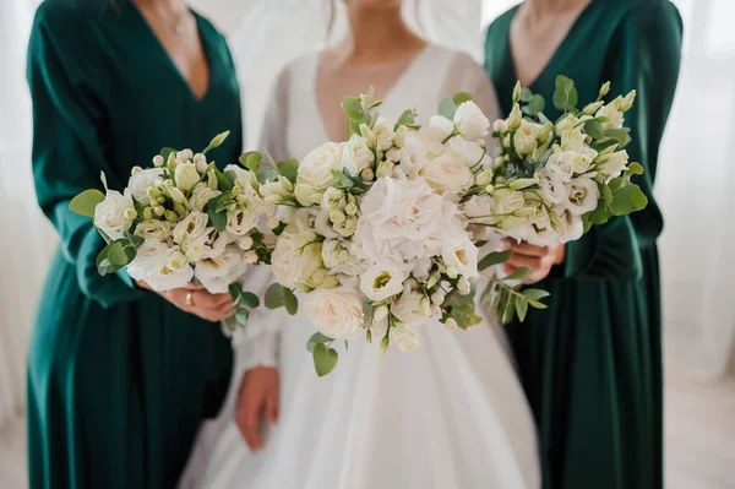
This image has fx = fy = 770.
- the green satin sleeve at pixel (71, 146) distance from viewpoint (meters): 1.32
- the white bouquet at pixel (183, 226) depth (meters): 1.05
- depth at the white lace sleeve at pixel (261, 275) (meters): 1.41
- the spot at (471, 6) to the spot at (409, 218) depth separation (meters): 0.44
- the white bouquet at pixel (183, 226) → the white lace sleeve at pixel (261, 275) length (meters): 0.37
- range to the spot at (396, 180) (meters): 1.05
